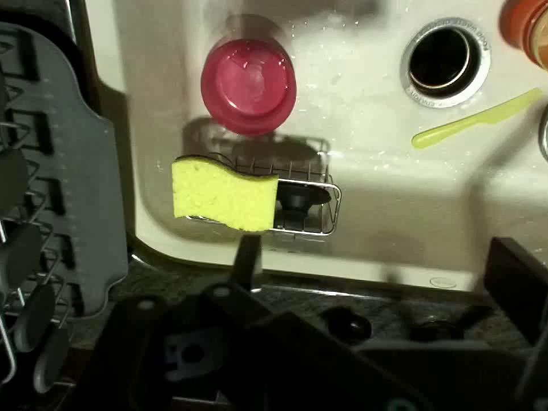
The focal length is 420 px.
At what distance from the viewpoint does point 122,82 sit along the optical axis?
40.3 cm

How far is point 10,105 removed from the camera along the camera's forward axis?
1.155 ft

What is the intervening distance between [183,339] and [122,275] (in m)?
0.357

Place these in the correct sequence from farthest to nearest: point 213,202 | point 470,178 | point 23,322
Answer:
point 470,178
point 213,202
point 23,322

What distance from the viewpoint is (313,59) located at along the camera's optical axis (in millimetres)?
545

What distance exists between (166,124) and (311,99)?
0.197 metres

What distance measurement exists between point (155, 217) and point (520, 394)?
1.485 ft

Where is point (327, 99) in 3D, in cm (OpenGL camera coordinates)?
(7.3, 14.6, -57.0)

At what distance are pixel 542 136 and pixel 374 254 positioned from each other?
0.969 ft

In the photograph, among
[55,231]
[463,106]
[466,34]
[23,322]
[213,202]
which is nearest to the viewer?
[23,322]

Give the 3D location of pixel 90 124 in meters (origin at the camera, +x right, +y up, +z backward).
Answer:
(-0.152, 0.068, -0.356)

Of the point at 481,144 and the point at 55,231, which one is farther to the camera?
the point at 481,144

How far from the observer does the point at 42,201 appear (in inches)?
15.65

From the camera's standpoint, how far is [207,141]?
0.601m

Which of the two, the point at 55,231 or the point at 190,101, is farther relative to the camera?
the point at 190,101

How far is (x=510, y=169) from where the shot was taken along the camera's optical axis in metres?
0.587

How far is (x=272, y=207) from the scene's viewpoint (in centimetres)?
47.4

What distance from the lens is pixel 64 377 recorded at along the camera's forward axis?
1.681 ft

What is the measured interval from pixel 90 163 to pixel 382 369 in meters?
0.356

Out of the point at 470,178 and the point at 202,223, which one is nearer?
the point at 202,223

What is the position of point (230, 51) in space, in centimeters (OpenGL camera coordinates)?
(-5.5, 19.6, -53.8)

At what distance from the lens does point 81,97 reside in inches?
13.56

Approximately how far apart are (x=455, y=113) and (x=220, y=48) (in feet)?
1.066
